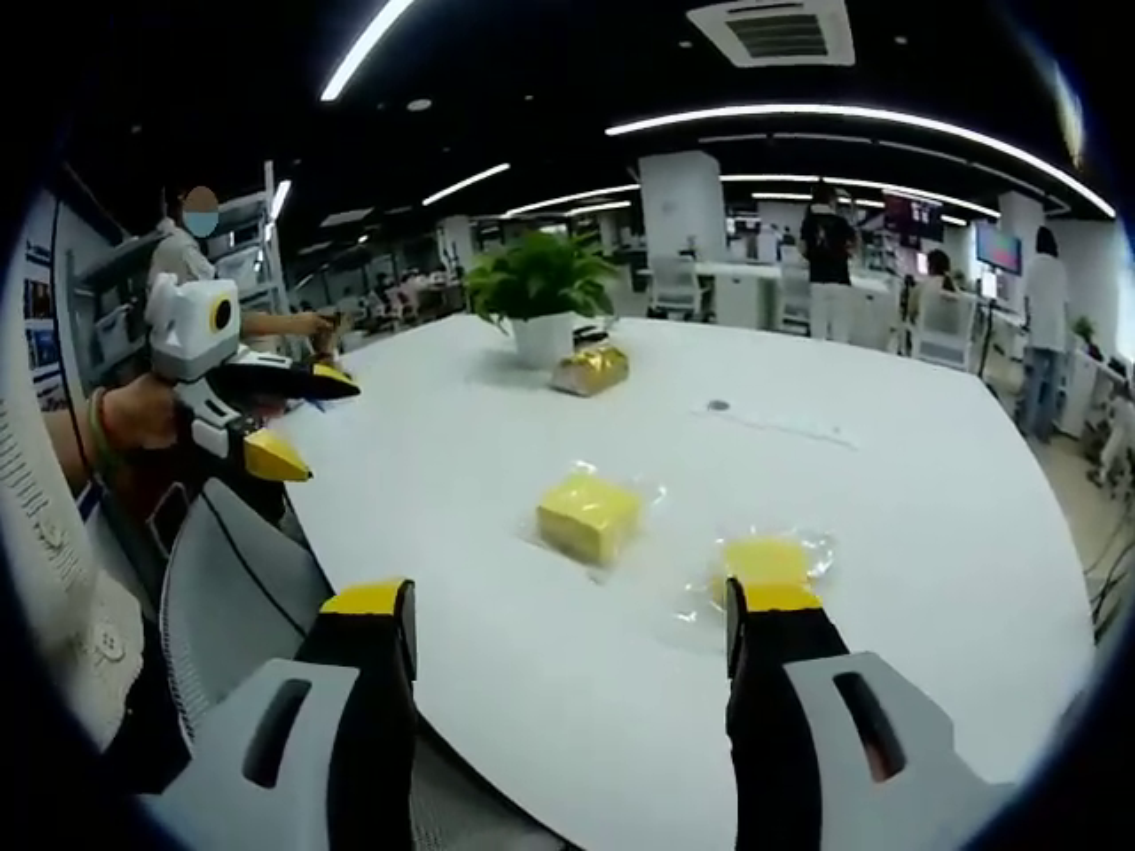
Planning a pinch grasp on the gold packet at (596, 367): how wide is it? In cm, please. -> Somewhere near 8 centimetres.
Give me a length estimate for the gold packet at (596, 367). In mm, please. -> It's about 157 millimetres long.
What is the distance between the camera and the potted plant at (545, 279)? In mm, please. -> Estimated at 778 millimetres.
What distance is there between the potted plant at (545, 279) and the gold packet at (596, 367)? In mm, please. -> Best guess: 246 millimetres.
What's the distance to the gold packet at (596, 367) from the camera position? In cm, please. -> I'd say 70 centimetres.
